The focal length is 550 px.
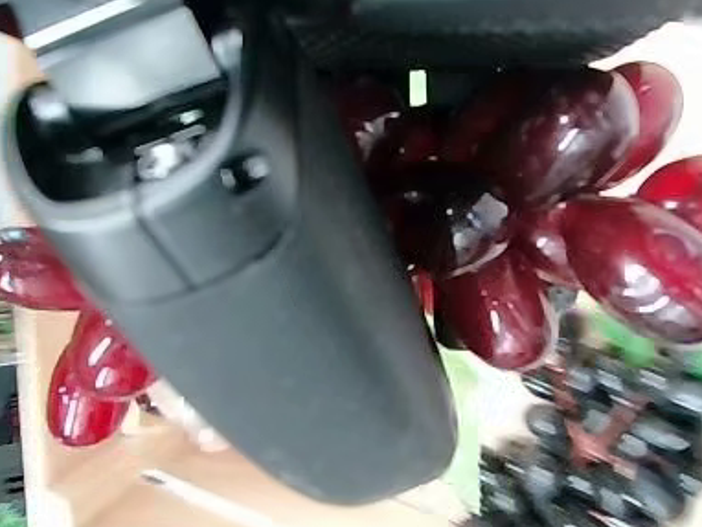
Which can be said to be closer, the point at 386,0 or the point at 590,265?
the point at 386,0

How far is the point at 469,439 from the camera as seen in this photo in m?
0.337

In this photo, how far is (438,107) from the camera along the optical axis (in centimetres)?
10.4

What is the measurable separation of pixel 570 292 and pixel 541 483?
0.793 feet

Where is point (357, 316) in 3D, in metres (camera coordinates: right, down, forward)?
(0.001, 0.006, 0.066)

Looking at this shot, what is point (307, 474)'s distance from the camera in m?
0.081

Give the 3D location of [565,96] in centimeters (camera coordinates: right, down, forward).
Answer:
(3.5, -2.8, 8.7)

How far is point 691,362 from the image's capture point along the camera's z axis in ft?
0.848

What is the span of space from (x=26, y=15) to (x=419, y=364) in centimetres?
6.1

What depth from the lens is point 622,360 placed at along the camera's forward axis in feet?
0.912

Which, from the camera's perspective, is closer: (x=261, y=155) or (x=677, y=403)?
(x=261, y=155)

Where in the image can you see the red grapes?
[577,208]

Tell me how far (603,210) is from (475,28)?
4.2cm

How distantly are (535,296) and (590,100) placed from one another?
35 mm

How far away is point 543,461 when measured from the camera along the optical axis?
0.308 m

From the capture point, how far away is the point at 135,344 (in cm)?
6.2

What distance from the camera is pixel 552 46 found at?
0.231 feet

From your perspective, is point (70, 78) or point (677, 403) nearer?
point (70, 78)
